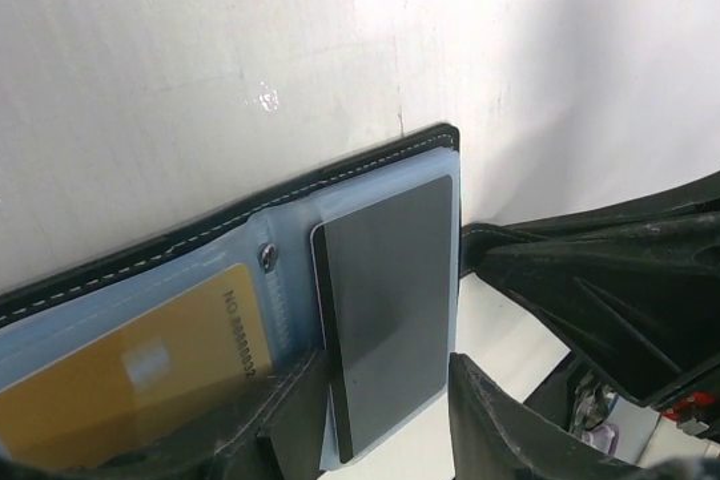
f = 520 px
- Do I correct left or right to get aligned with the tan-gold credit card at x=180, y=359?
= left
